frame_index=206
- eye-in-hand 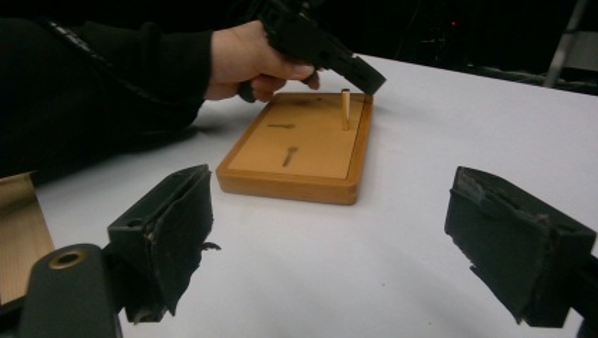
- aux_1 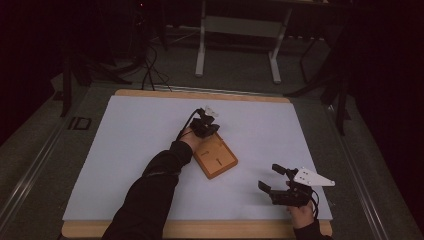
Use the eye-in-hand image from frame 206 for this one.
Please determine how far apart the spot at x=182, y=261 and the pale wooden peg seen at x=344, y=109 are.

approximately 254 millimetres

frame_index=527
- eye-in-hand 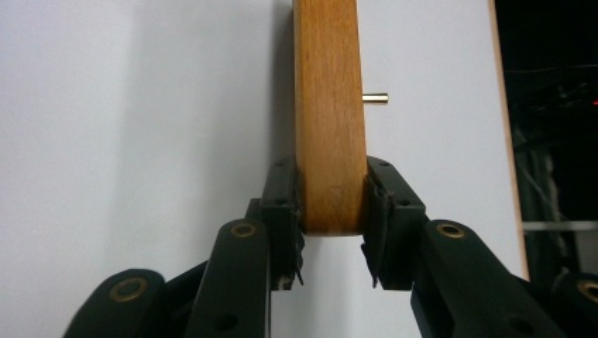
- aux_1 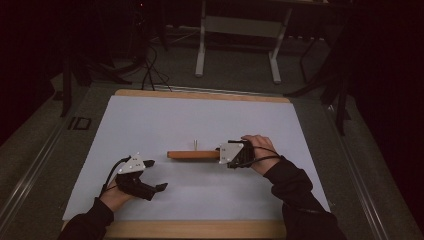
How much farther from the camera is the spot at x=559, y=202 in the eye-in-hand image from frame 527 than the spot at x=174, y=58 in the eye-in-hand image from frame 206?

1391 millimetres

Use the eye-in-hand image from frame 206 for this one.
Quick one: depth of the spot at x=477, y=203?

approximately 82 millimetres

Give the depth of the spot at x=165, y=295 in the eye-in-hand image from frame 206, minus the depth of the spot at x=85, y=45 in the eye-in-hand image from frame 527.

-92 millimetres

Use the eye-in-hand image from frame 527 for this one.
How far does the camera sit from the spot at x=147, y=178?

approximately 165 millimetres

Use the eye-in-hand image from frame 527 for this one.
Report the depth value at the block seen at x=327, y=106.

approximately 100 millimetres

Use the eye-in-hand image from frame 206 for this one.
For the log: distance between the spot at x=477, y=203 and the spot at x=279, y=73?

approximately 251 millimetres

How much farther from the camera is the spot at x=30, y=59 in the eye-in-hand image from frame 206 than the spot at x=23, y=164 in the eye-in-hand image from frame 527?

94 millimetres

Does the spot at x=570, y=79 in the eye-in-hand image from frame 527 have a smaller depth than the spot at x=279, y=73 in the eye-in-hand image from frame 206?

no

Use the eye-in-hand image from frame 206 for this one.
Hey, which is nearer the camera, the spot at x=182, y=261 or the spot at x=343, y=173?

the spot at x=182, y=261

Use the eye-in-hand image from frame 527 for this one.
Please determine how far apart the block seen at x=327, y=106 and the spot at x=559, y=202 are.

approximately 2135 millimetres

